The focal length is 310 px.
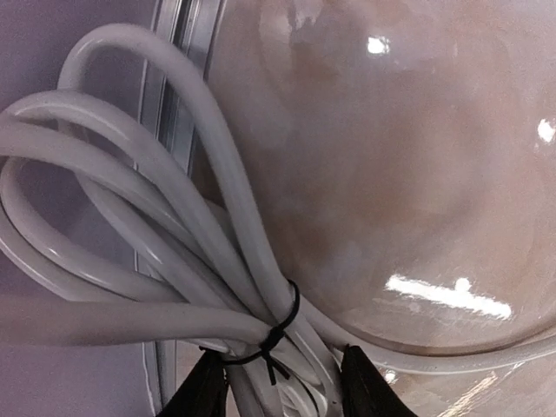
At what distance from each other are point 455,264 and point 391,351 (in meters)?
0.041

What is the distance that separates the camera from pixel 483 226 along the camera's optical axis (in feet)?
0.239

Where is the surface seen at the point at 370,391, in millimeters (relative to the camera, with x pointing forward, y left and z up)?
(66, -23, -46)

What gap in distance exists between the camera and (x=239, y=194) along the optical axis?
71 mm

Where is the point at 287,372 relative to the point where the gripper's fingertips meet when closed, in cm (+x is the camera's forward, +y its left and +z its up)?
(-0.6, -0.1, -0.1)

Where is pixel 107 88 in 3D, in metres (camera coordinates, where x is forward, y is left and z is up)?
(0.070, 0.047, 0.033)

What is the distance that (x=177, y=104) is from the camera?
74 mm

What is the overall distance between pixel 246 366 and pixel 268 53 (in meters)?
0.083

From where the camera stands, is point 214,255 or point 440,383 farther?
point 440,383

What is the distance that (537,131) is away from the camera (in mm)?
58

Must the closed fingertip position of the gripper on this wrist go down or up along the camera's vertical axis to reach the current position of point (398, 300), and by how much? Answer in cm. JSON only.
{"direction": "up", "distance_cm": 2.2}

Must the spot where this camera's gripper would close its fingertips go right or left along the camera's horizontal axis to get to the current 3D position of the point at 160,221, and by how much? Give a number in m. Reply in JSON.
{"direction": "left", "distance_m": 0.030}

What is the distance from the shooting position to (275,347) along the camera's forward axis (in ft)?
0.271

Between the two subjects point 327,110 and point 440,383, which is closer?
point 327,110

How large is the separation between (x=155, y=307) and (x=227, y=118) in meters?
0.048

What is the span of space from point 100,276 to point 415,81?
0.280 ft

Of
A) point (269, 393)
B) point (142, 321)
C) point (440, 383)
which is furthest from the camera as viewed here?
point (440, 383)

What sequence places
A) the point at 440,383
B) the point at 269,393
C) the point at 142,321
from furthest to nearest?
the point at 440,383, the point at 269,393, the point at 142,321

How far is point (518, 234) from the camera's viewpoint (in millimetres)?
72

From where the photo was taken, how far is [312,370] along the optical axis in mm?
87

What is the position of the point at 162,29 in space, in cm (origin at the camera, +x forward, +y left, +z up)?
(6.6, 3.0, 4.6)

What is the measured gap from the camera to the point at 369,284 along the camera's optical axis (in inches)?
3.42

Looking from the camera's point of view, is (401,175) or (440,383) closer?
(401,175)

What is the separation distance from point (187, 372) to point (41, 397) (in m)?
0.073

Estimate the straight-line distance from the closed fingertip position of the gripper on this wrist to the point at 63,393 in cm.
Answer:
10.6

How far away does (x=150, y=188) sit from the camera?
0.067 m

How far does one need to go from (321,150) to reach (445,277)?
54 mm
